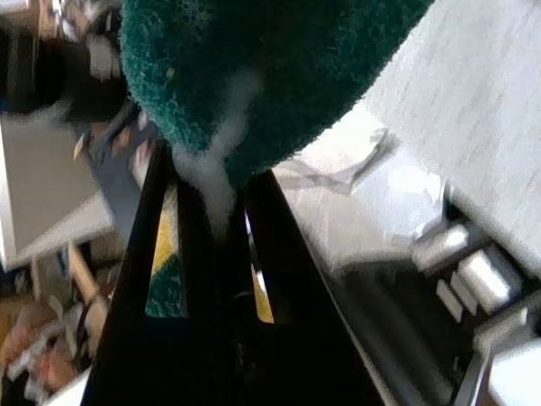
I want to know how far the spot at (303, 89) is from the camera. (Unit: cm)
It's 9.7 cm away.
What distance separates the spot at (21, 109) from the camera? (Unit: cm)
43.7 cm from the camera.
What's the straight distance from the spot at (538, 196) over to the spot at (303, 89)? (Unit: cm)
Estimated: 20.5 cm.
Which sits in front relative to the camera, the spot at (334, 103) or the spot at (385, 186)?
It's the spot at (334, 103).
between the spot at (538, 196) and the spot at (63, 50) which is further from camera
The spot at (63, 50) is the more distant one.
